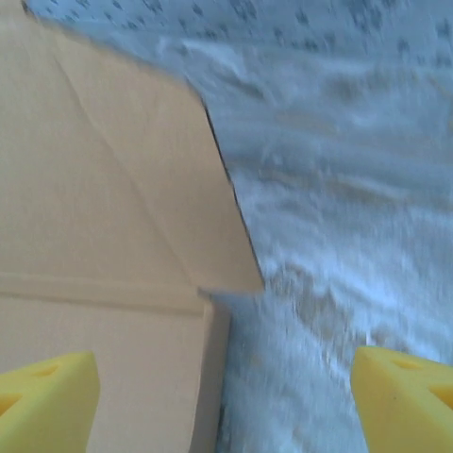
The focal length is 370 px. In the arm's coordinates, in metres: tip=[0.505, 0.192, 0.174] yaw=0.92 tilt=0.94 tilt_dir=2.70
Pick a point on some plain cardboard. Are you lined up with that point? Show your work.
Plain cardboard: pixel (73, 183)
Spot straight below the gripper: (295, 392)
Error right in the image: about -0.067 m
Error up in the image: about 0.077 m
Image right, in the arm's axes = (cos(yaw), sin(yaw)) = (cos(0.92), sin(0.92)) = (0.606, 0.796)
Image up, in the arm's axes = (-sin(yaw), cos(yaw)) = (-0.796, 0.606)
Move = error right * image right + error up * image up = -0.067 * (0.606, 0.796) + 0.077 * (-0.796, 0.606) = (-0.102, -0.007) m
Target = tip + move = (0.505, 0.192) + (-0.102, -0.007) = (0.403, 0.185) m
Distance to move = sqrt((-0.102)^2 + (-0.007)^2) = 0.102 m
Lined up (within 0.02 m)? 0.102 >= 0.02, so no
